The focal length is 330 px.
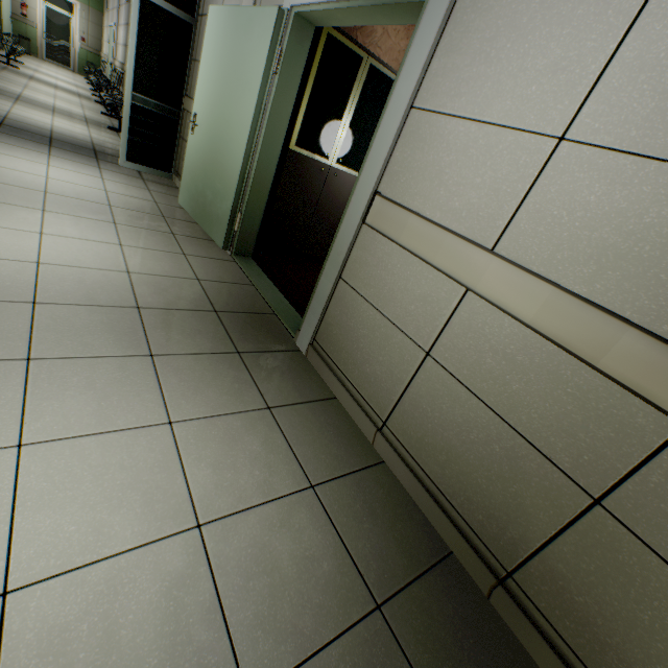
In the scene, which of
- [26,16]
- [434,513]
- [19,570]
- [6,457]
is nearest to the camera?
[19,570]

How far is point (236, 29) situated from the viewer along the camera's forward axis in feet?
10.0

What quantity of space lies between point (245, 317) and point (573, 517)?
219cm

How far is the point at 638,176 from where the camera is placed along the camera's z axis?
1.04 metres

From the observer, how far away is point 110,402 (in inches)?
58.8

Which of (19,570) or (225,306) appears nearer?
(19,570)

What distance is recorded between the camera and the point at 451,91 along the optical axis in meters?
1.55

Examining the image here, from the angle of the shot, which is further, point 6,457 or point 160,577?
point 6,457

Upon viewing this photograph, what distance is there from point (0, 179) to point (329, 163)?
3.06 m

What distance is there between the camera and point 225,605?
1040 mm

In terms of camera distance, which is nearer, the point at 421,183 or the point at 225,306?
the point at 421,183

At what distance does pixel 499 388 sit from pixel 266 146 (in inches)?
113

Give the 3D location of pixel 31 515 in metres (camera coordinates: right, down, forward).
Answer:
(-0.95, 0.57, 1.05)

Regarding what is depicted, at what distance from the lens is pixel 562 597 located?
1.20 metres

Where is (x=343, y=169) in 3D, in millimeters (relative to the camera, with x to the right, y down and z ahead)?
(114, -1891, 3842)

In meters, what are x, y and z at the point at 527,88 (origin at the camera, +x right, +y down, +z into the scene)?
(0.75, -0.95, 1.29)

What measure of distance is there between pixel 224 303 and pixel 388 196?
1.49 m

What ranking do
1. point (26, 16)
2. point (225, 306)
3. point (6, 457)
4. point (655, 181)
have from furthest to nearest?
point (26, 16)
point (225, 306)
point (6, 457)
point (655, 181)

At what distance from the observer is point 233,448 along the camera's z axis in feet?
5.03

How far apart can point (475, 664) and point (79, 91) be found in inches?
587

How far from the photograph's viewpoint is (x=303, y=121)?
331 cm

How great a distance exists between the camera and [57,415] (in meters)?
1.35

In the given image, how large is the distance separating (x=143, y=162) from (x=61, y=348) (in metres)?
4.51
